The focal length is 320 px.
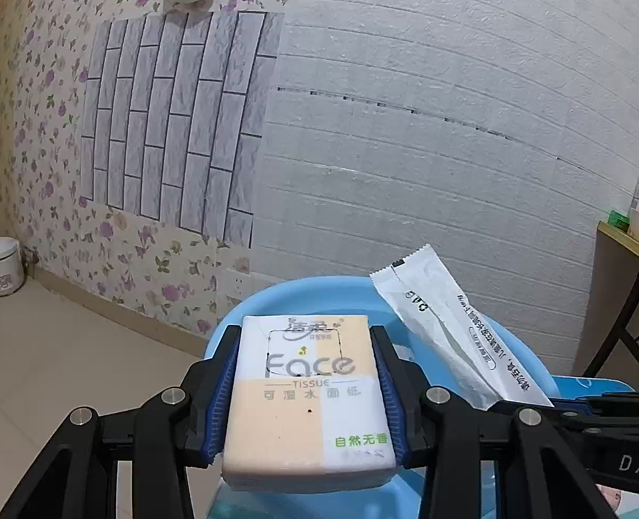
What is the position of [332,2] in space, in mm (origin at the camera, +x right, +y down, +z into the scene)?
(36, -568, 552)

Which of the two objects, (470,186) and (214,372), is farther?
(470,186)

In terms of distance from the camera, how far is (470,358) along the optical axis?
0.164 meters

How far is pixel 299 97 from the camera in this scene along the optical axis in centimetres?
65.6

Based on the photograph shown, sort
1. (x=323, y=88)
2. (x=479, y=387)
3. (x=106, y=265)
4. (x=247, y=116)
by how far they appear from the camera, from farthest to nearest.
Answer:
(x=106, y=265), (x=247, y=116), (x=323, y=88), (x=479, y=387)

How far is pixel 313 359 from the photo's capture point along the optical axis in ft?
0.330

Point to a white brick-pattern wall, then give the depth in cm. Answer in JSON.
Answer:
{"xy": [464, 104], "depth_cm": 59.6}

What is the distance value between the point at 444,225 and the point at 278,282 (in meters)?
0.443

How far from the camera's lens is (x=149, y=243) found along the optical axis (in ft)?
2.899

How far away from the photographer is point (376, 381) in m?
0.094

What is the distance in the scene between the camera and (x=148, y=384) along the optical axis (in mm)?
881

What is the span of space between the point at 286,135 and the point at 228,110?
0.160 m

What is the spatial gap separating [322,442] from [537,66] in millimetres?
825

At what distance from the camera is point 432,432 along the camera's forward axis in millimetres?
70

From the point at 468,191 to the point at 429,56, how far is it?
0.313 m

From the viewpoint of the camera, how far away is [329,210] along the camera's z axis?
0.748 m

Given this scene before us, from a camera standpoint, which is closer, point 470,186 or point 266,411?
point 266,411

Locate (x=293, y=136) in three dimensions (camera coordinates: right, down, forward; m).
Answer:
(-0.057, -0.278, 0.694)
